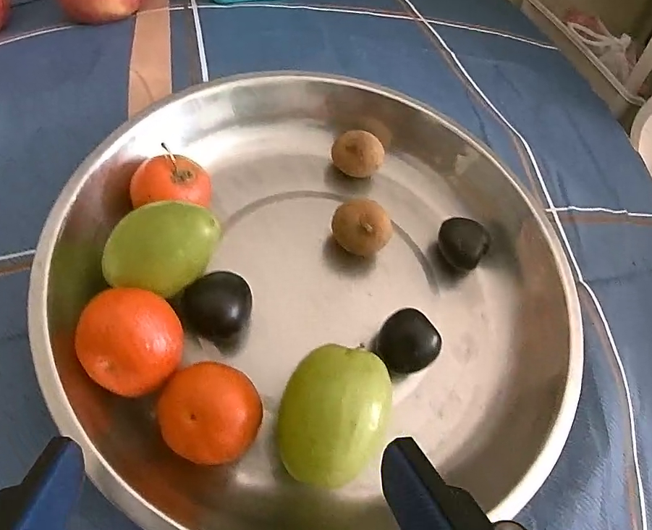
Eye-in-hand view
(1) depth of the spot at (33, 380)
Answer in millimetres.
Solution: Close to 145 millimetres.
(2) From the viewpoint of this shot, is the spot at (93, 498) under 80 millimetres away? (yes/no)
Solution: No
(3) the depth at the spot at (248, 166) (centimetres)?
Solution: It's 21.7 centimetres away.
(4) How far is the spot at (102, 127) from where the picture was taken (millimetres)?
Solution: Somewhere near 212 millimetres.
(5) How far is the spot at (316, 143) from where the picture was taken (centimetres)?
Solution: The depth is 22.9 centimetres.
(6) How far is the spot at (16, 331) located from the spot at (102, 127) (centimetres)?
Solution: approx 12.0 centimetres
